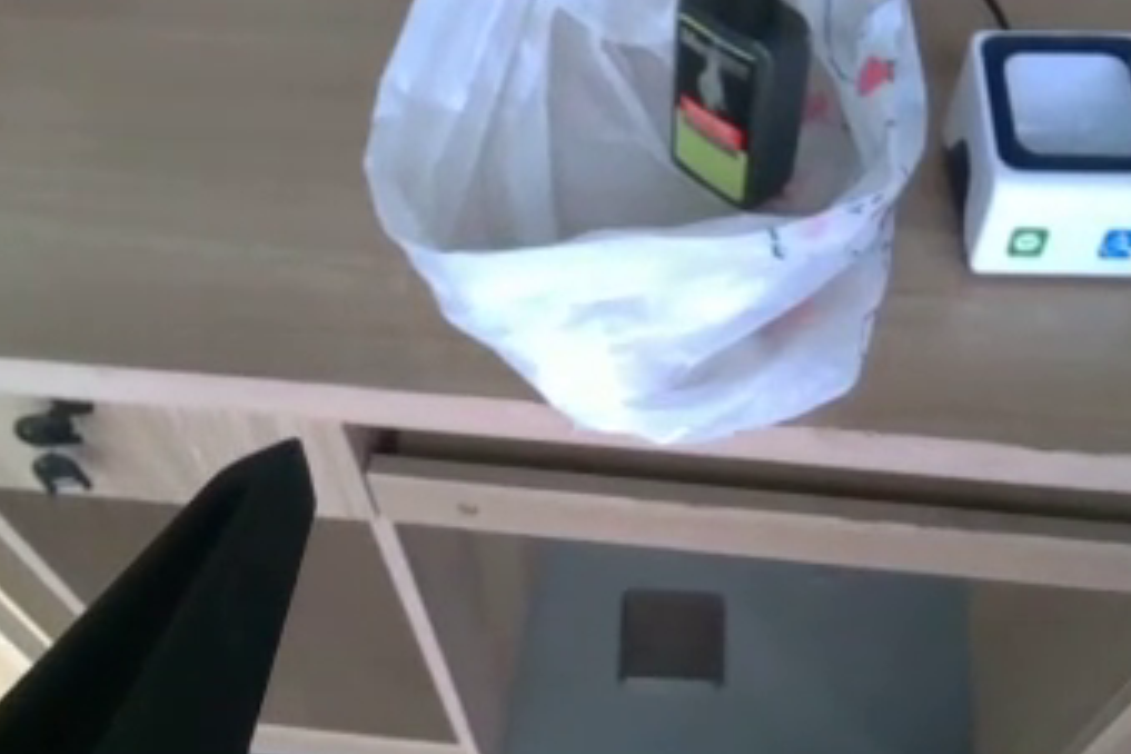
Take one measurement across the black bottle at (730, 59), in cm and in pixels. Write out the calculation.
True size ≈ 6.2 cm
Opposite edges: (679, 57), (806, 63)
Size in the image = √((806 - 679)² + (63 - 57)²) = 127 px
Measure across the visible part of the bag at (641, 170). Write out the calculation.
True size ≈ 25.8 cm
Opposite edges: (368, 170), (912, 170)
Size in the image = 912 - 368 = 544 px
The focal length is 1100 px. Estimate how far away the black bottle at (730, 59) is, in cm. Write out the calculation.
Distance from the camera = focal length × true size / size in the image = 1100 × 6.2 / 127 = 53.7 cm
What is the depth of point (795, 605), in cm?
125.0
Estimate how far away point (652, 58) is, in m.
0.629
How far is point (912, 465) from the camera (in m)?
0.512
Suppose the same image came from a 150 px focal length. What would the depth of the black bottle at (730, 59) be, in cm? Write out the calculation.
Distance from the camera = focal length × true size / size in the image = 150 × 6.2 / 127 = 7.3 cm
